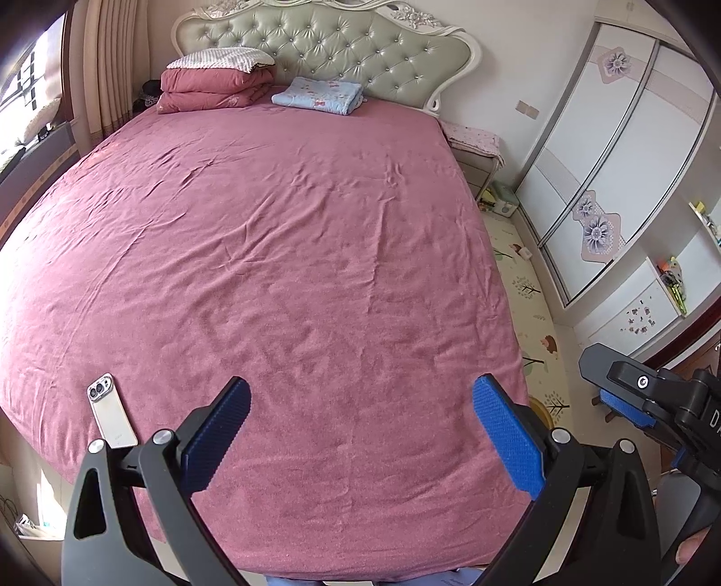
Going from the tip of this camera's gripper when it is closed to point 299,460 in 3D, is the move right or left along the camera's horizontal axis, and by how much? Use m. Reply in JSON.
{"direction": "left", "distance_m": 0.093}

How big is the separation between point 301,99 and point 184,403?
4.899 feet

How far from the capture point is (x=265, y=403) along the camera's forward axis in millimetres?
401

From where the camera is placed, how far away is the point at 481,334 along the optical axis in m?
0.576

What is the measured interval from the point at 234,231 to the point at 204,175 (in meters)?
0.322

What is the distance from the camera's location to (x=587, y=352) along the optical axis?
0.317ft

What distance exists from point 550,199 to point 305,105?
5.607 feet

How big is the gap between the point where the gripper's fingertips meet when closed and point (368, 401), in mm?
331

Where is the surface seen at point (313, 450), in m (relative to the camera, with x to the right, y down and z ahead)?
(-0.073, 0.226, 0.372)

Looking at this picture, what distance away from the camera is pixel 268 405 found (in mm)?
400

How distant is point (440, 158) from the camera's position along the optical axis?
1.087 m

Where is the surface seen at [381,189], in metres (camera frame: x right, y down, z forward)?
(0.062, -0.351, 0.815)

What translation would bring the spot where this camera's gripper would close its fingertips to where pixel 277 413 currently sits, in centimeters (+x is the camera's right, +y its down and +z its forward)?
(-13.2, 14.1, 26.6)

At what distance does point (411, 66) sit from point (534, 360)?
188.6 centimetres

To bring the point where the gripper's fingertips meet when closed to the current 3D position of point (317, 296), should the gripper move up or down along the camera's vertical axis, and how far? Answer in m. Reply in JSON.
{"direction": "up", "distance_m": 0.044}

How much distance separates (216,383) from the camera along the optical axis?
0.398m

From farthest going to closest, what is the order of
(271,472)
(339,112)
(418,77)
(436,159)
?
(418,77) > (339,112) > (436,159) > (271,472)

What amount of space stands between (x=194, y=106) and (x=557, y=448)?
5.989 ft

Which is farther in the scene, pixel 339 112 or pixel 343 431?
pixel 339 112

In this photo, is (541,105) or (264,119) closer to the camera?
(264,119)

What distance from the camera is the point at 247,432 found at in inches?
14.40

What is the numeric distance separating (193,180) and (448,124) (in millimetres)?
1721

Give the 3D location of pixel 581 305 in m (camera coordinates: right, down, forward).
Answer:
(1.317, 0.022, 1.280)

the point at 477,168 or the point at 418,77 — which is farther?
the point at 477,168

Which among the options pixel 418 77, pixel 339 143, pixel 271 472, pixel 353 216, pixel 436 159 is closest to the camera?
pixel 271 472

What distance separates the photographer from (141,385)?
0.353m

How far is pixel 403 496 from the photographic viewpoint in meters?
0.347
